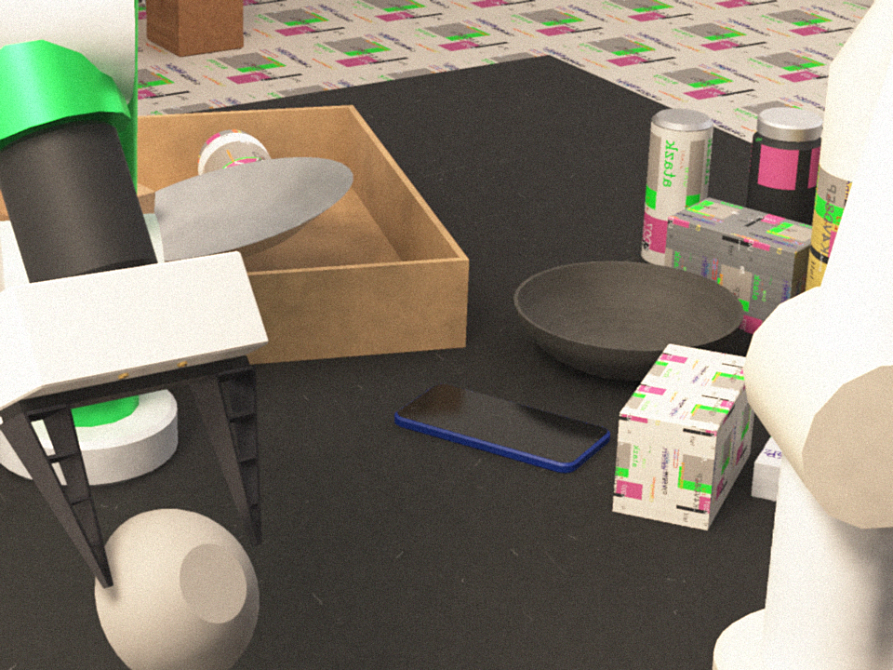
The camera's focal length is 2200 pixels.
Operator: Need depth of the box at column 683, row 438 from the camera. Reply in plain English.
Robot: From the viewpoint of this photo, the box at column 683, row 438 is 4.8 feet away.
Operator: Need depth of point column 537, row 33 from the camera. Reply in plain English.
Robot: From the viewpoint of this photo, point column 537, row 33 is 15.9 feet away.
Operator: Need depth of point column 832, row 497 from the camera. Reply in plain English.
Robot: From the viewpoint of this photo, point column 832, row 497 is 3.9 feet away.
Operator: Need depth of the bowl at column 178, row 593 from the camera. Reply in plain English.
Robot: From the viewpoint of this photo, the bowl at column 178, row 593 is 3.2 feet away.
